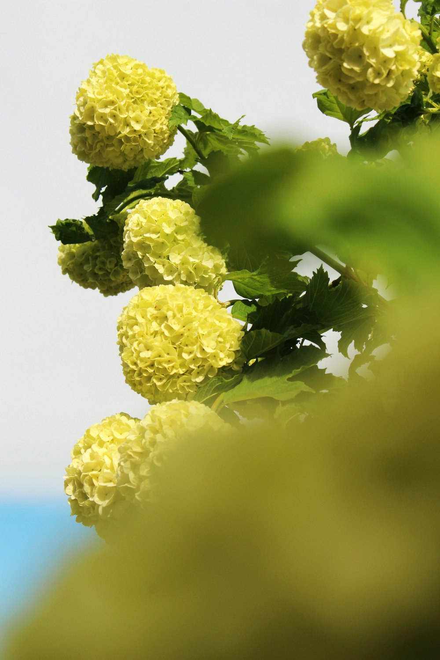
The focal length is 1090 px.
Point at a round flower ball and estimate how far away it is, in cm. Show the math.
Position in the image: (175, 340)
Opposite edges: (121, 359), (237, 322)
Apparent size = √((237 - 121)² + (359 - 322)²) = 122 px
True size ≈ 7.1 cm
Depth = focal length · true size / apparent size = 1090 · 7.1 / 122 = 63.4 cm
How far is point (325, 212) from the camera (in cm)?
30.6
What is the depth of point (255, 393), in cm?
60.0
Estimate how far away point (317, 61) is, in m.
0.600
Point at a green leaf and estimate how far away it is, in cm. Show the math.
Position in the image: (276, 377)
Opposite edges: (224, 401), (324, 355)
Apparent size = √((324 - 224)² + (401 - 355)²) = 110 px
True size ≈ 6.2 cm
Depth = focal length · true size / apparent size = 1090 · 6.2 / 110 = 61.4 cm
